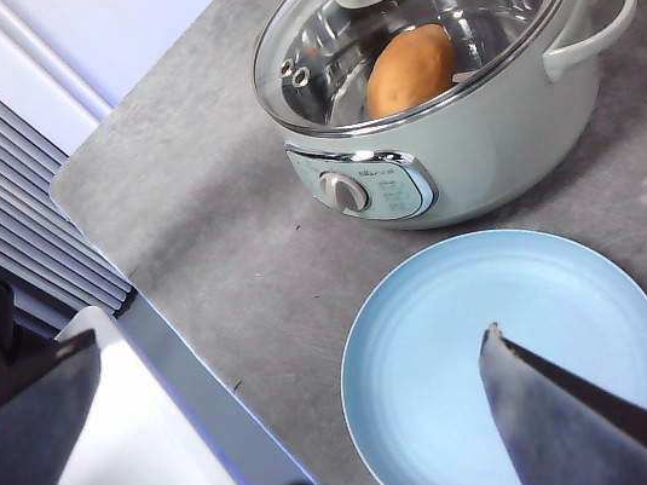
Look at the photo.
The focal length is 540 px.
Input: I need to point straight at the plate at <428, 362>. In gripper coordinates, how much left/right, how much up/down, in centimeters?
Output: 9.6 right, 14.8 down
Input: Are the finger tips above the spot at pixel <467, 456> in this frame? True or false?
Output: true
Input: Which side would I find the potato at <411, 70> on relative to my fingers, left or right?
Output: right
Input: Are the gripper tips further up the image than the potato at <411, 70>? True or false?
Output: false
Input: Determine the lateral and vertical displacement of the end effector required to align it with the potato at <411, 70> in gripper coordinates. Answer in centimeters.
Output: 8.9 right, 4.2 up
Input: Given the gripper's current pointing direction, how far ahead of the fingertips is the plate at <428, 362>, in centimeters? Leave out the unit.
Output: 21.1
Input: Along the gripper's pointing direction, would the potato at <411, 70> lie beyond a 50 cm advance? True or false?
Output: false
